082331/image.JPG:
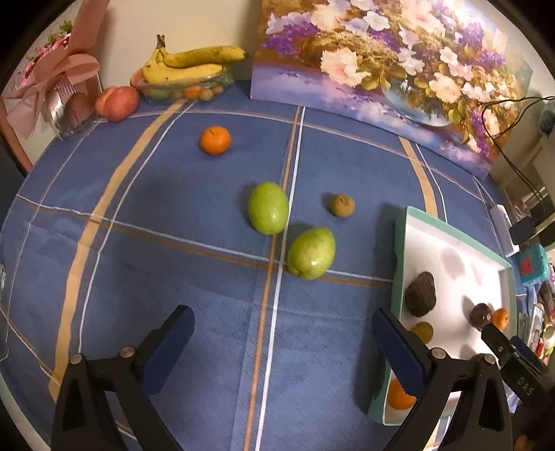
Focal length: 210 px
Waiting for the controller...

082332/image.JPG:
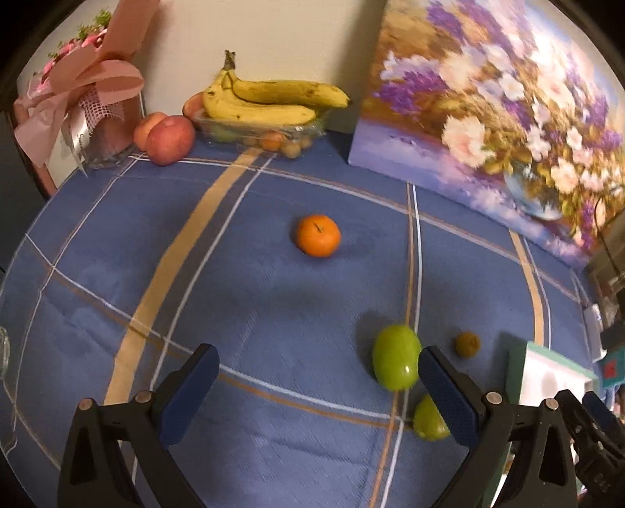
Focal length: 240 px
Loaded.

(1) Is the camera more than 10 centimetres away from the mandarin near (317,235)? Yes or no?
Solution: yes
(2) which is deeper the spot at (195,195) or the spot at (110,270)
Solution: spot at (195,195)
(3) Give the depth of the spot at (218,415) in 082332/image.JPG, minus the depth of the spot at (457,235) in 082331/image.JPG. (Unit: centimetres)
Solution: -7.3
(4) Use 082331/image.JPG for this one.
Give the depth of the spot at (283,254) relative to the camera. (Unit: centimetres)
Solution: 20.2
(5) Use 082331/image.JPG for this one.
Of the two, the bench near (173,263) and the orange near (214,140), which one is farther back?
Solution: orange
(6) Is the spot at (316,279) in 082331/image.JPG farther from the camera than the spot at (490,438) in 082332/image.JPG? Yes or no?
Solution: yes
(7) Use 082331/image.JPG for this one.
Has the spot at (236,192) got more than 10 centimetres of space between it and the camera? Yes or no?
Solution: yes
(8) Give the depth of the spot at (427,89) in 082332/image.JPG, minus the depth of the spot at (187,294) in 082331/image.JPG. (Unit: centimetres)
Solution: 3.2
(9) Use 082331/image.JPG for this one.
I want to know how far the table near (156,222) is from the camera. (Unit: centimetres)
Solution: 19.9
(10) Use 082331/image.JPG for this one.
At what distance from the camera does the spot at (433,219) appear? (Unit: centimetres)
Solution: 21.4
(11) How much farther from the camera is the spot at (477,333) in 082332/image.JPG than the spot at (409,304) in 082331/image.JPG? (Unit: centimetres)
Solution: 2.8
